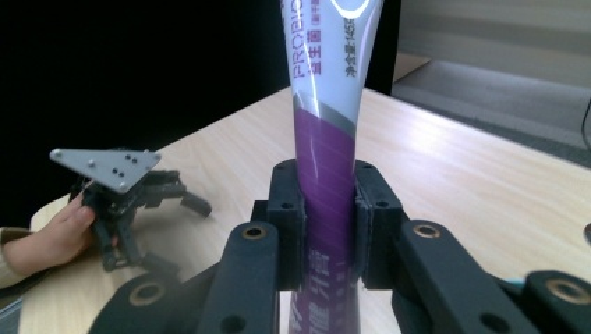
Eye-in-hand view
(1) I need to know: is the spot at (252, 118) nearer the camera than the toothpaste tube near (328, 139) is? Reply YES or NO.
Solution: NO
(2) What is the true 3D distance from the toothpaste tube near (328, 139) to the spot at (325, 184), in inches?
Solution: 0.5
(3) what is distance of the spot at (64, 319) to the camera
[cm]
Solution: 32.7
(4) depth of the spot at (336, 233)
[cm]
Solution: 8.1
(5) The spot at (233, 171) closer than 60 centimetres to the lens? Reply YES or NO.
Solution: YES
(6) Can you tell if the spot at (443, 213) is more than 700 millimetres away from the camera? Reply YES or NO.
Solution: NO
